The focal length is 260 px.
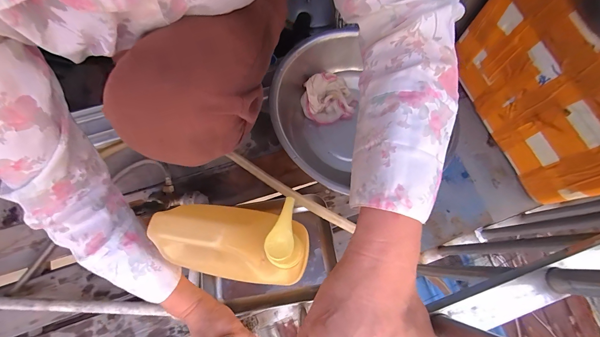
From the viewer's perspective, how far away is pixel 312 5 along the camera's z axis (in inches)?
32.47

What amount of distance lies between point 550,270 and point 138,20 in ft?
1.36

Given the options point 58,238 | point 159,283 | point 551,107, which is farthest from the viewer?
point 551,107

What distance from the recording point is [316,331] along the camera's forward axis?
17.7cm

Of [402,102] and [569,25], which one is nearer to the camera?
[402,102]

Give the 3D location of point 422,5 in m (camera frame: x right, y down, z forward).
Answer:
(0.101, -0.134, 0.216)

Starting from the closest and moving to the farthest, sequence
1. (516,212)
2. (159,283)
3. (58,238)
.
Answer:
(58,238) → (159,283) → (516,212)

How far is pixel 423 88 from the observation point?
20.8 cm

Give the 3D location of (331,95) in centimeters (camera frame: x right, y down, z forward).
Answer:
(7.2, -17.0, 60.7)

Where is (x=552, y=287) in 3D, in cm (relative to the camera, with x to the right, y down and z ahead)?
(20.0, 9.4, 20.9)

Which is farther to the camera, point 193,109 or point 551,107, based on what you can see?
point 551,107

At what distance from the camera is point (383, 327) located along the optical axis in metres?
0.17

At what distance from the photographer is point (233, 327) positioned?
0.36 meters

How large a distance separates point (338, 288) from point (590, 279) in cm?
17.7

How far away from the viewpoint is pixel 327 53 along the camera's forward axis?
58.5 cm

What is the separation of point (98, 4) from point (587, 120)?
0.68 meters

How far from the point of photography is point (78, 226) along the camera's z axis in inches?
12.23

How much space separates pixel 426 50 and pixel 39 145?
37.0 cm

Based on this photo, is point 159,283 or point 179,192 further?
point 179,192

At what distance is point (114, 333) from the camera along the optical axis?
0.49m

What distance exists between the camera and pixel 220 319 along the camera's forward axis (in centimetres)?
36.8

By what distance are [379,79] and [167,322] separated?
0.55 meters

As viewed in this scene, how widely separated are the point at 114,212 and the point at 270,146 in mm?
350
